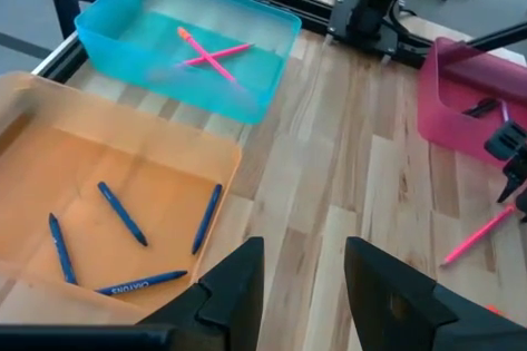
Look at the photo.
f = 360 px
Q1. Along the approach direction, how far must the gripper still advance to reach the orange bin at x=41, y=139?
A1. 301 millimetres.

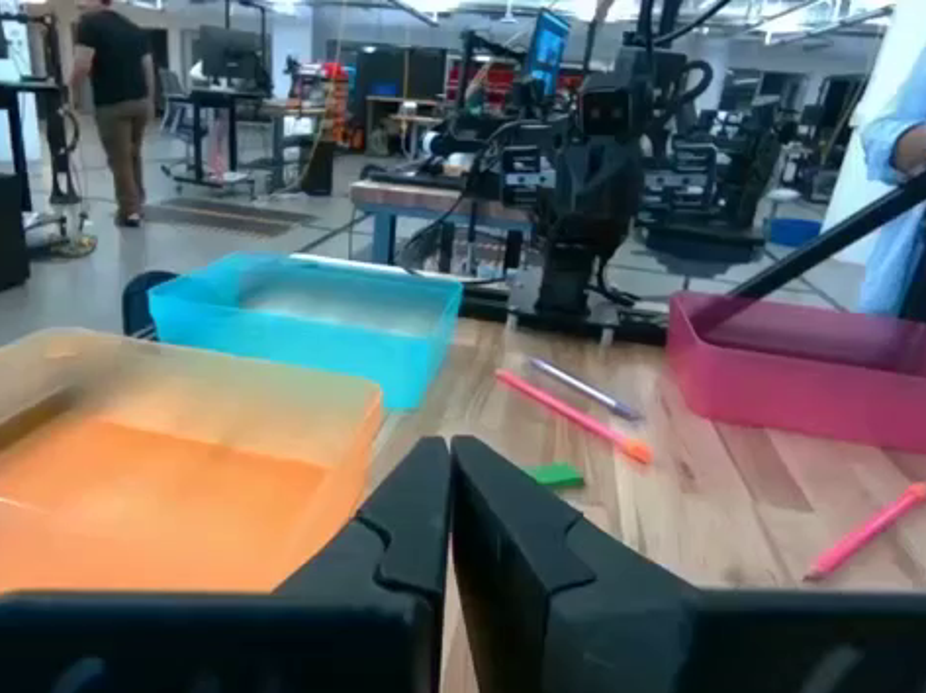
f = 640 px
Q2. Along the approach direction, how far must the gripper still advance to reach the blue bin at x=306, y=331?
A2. 400 millimetres.

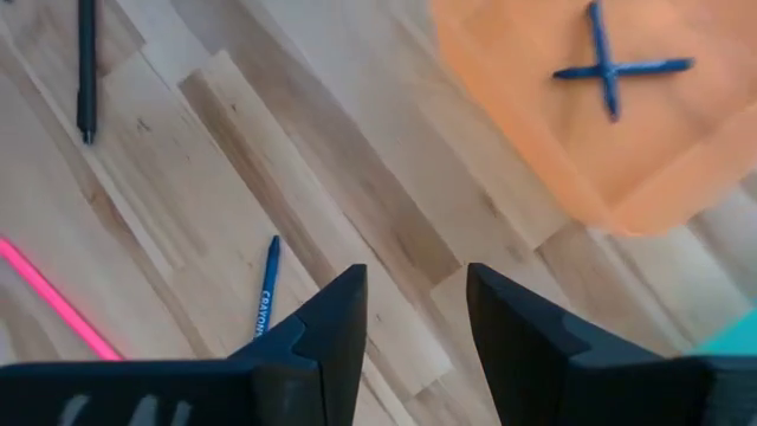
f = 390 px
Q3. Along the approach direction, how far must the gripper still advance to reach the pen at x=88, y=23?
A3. 222 millimetres.

